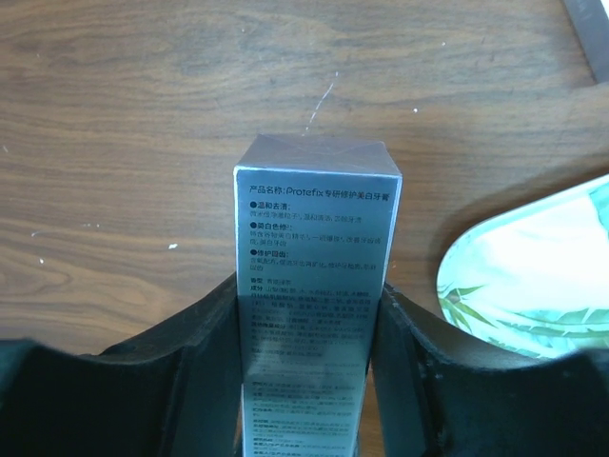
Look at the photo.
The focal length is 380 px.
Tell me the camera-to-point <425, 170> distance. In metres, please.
The camera is 0.229 meters from point <425, 170>.
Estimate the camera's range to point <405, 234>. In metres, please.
Roughly 0.245 meters from the viewpoint.
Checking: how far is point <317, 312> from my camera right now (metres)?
I'd estimate 0.115 meters.
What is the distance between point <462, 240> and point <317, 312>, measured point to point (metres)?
Approximately 0.136 meters.
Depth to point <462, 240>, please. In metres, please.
0.218 meters or so.
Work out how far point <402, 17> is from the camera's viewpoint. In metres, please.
Approximately 0.207 meters.
